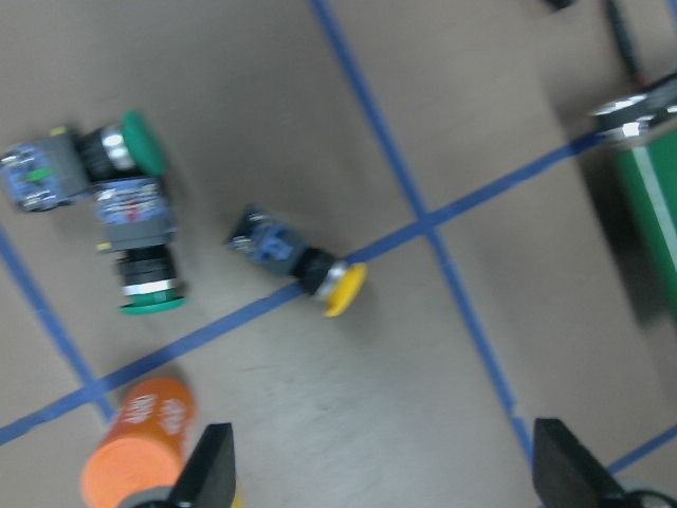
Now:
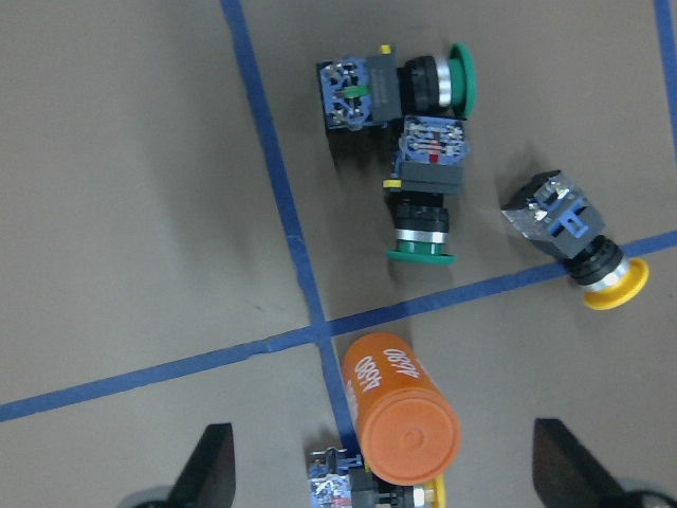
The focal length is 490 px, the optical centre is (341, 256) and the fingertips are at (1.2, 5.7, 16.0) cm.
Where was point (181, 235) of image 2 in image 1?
out of view
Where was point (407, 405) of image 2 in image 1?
[116, 452]
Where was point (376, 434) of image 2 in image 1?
[95, 480]
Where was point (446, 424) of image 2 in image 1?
[159, 458]
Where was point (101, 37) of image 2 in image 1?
out of view
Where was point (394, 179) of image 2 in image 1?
[104, 242]
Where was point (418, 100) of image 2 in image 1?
[97, 169]
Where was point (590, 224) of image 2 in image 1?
[295, 244]
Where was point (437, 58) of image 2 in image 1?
[105, 130]
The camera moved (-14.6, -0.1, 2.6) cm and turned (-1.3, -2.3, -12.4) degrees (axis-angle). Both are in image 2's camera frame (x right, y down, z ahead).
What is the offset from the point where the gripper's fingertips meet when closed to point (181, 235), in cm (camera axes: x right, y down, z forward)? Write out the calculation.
Same point in image 1: out of view, so can't triangulate
Depth by eye ≈ 27.5 cm
Right of the camera = (x − centre x) × depth / focal length = (181 − 341) × 27.5 / 490 = -9.0 cm
Down from the camera = (y − centre y) × depth / focal length = (235 − 256) × 27.5 / 490 = -1.2 cm
From the fingertips = (right, down, depth) − fingertips = (-9.0, -1.2, 27.5) − (1.2, 5.7, 16.0) = (-10.2, -6.9, 11.5) cm
Between the fingers? no
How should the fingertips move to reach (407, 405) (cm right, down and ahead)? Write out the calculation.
Same point in image 1: (116, 452)
Lens distortion: small
With the camera's turn undone = (116, 452) rotated by (1.3, 2.3, 12.4) degrees = (106, 387)
Disparity in x = 106 − 407 = -301 px
Pixels from centre = 106 − 341 = -235 px
Depth = (focal length × move right − pixels from centre × move ahead) / disparity = (490 × (-14.6) − (-235) × 2.6) / (-301) = (-7154 − (-611)) / (-301) = -6543 / (-301) = 21.7 cm
Right of the camera = (x − centre x) × depth / focal length = (407 − 341) × 21.7 / 490 = 2.9 cm
Down from the camera = (y − centre y) × depth / focal length = (405 − 256) × 21.7 / 490 = 6.6 cm
From the fingertips = (right, down, depth) − fingertips = (2.9, 6.6, 21.7) − (1.2, 5.7, 16.0) = (1.7, 0.9, 5.7) cm
Between the fingers? no
